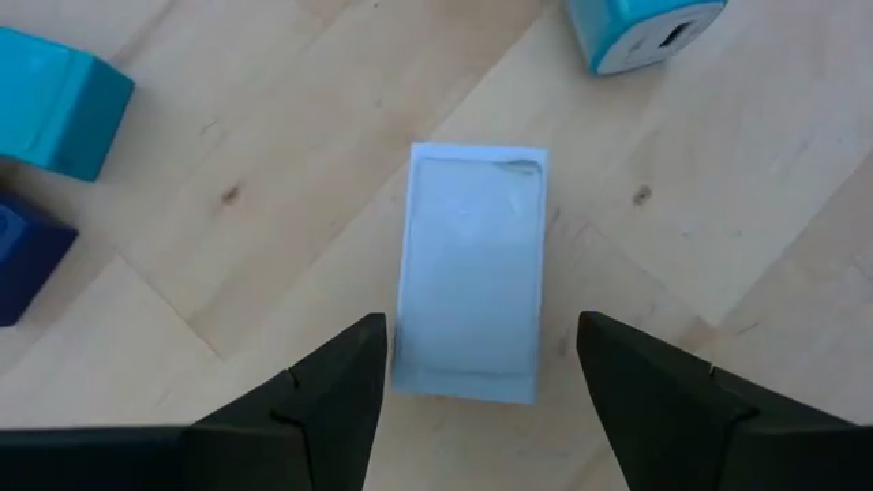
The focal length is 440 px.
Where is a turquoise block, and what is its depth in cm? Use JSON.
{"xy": [64, 93], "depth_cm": 12.4}
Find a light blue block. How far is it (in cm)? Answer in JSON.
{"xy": [632, 32], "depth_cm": 11.1}
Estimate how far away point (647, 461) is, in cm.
7.7
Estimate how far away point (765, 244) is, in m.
0.132
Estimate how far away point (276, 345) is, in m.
0.139
